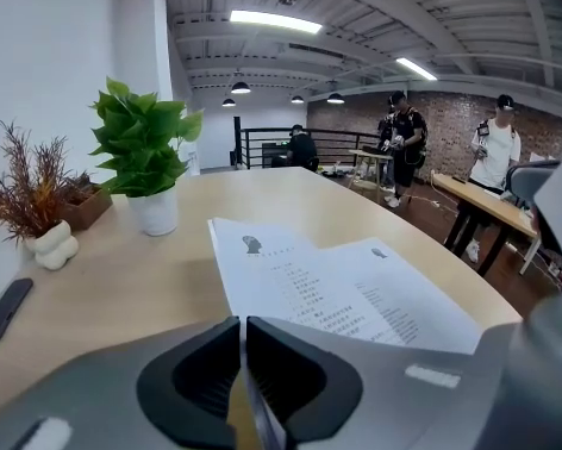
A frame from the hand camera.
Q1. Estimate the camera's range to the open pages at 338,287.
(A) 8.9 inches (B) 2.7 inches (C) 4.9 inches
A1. (A)

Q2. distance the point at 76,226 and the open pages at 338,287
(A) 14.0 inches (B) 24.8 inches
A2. (B)

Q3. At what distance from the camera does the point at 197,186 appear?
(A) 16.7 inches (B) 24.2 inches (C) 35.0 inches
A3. (B)

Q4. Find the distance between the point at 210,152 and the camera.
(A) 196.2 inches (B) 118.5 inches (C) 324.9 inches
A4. (A)

